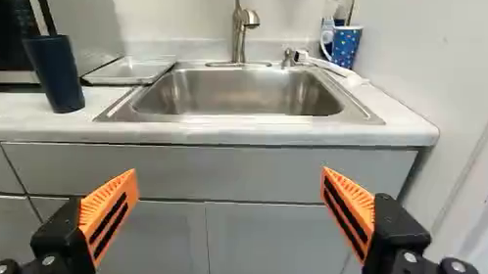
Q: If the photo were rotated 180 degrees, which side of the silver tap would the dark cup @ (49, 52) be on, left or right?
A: Right
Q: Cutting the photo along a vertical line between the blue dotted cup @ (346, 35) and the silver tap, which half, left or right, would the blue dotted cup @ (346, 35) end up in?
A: Right
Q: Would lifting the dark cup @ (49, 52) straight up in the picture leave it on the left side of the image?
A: Yes
